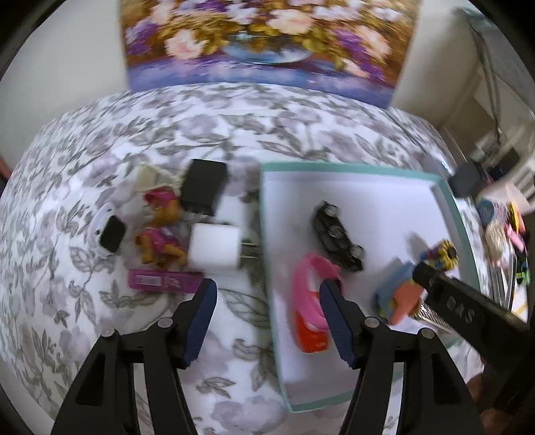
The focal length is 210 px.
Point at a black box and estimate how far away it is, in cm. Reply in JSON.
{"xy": [204, 191], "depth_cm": 18.9}
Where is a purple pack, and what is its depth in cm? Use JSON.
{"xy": [164, 279], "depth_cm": 16.5}
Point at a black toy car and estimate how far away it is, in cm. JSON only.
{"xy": [338, 233], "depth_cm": 17.2}
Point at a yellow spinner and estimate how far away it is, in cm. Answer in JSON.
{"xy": [442, 253], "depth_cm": 16.6}
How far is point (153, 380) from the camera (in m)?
0.044
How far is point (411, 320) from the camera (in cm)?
17.0
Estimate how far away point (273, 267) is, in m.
0.187
